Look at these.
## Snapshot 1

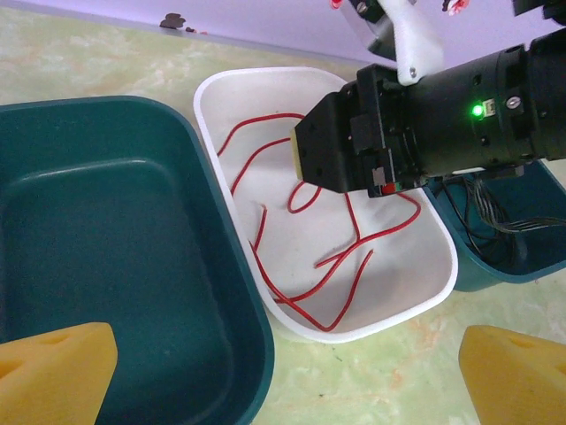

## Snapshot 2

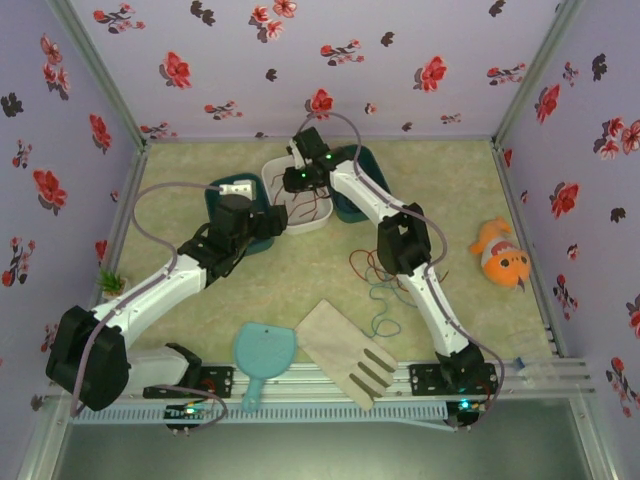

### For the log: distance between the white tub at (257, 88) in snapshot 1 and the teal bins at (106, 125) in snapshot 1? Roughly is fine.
140mm

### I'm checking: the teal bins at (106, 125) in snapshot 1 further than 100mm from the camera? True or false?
True

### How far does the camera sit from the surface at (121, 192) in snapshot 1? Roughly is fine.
288mm

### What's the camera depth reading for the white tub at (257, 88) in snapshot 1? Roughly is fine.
333mm

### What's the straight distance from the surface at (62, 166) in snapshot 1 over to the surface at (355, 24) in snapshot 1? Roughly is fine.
246mm

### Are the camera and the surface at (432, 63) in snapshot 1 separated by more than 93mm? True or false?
True

